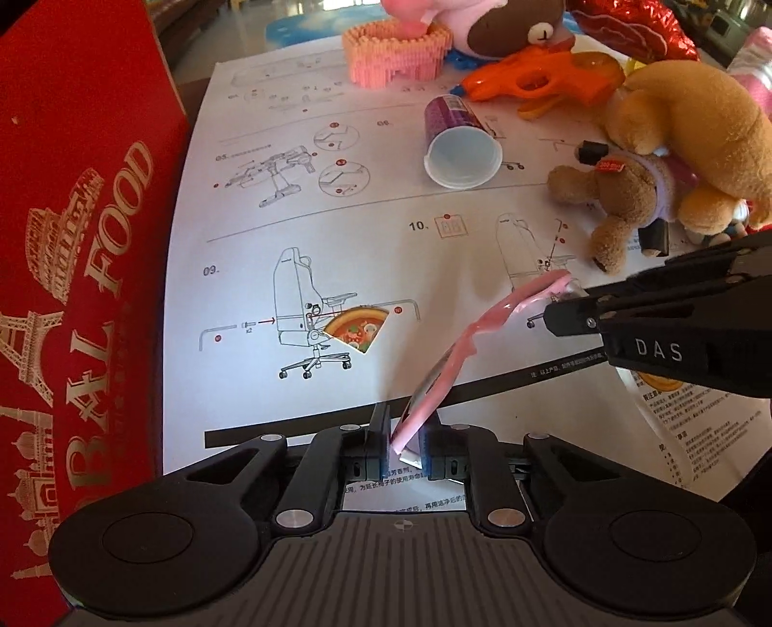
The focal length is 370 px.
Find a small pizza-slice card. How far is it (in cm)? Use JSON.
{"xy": [358, 331], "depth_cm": 18.9}
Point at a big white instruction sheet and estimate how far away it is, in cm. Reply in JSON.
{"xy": [337, 269], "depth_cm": 20.7}
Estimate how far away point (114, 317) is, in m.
0.177
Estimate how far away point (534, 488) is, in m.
0.081
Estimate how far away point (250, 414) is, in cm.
17.2
